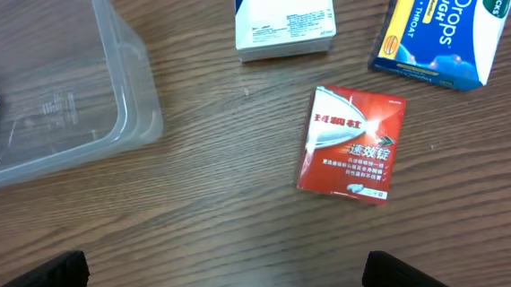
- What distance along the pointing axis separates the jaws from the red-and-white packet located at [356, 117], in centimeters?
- About 15.6 cm, forward only.
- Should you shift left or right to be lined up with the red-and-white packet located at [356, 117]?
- Right, no doubt.
